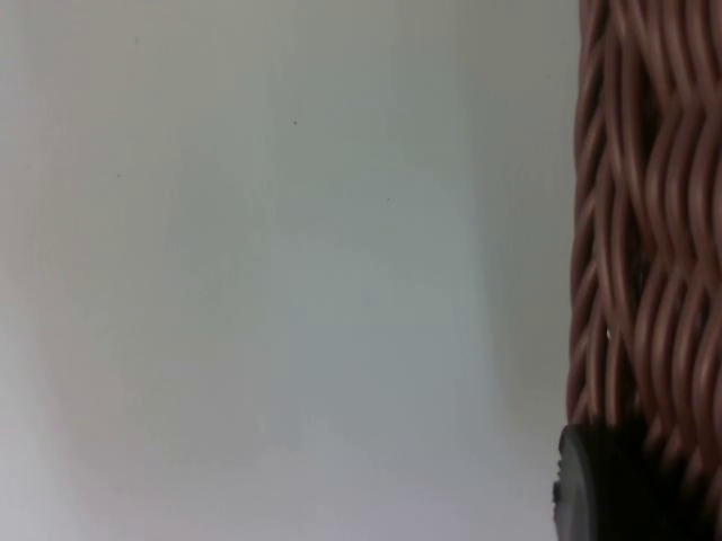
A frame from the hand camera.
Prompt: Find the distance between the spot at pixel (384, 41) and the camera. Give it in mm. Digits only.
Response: 247

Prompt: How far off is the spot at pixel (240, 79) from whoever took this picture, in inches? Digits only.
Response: 9.1

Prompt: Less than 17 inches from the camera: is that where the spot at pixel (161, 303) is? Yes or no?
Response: Yes

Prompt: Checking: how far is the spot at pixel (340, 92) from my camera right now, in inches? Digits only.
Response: 9.6

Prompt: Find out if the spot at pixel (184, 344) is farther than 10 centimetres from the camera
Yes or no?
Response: Yes

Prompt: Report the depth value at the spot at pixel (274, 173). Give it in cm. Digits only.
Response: 23.9

